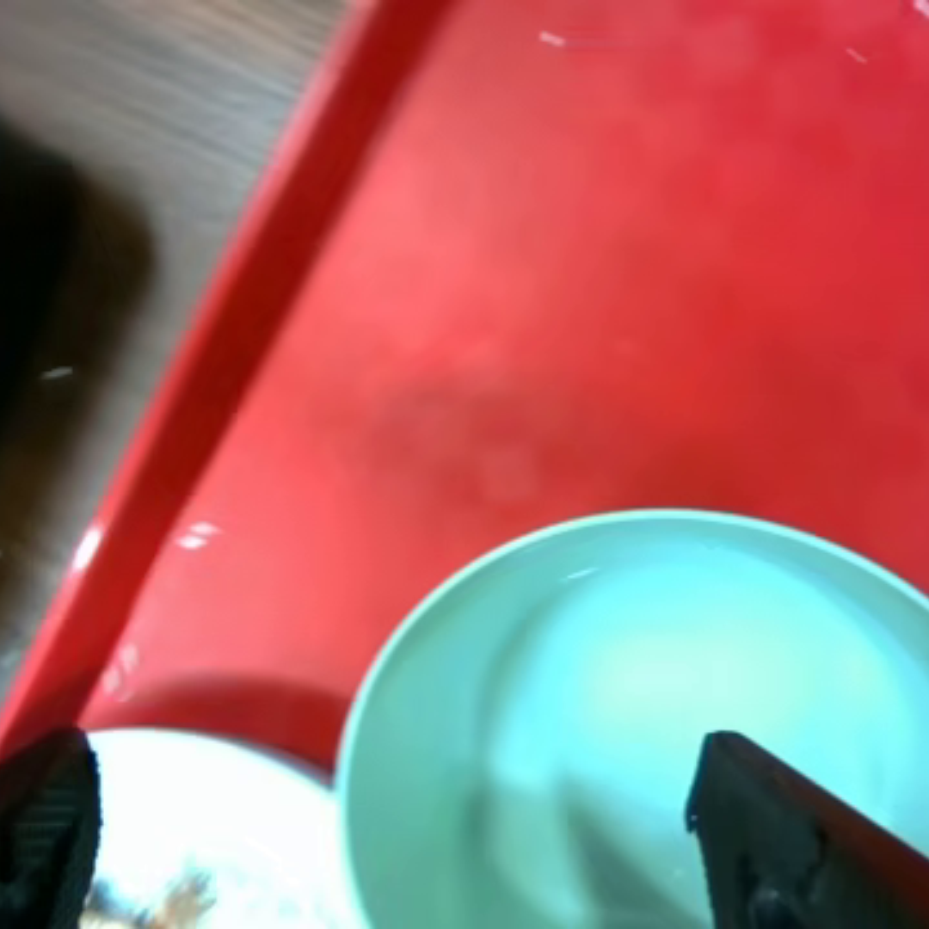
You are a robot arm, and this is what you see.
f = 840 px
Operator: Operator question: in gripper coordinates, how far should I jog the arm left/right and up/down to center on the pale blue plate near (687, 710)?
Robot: It's 6.3 cm to the right and 5.3 cm down in the gripper's frame.
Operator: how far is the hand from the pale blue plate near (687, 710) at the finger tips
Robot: Distance from the fingertips to the pale blue plate near (687, 710): 10.8 cm.
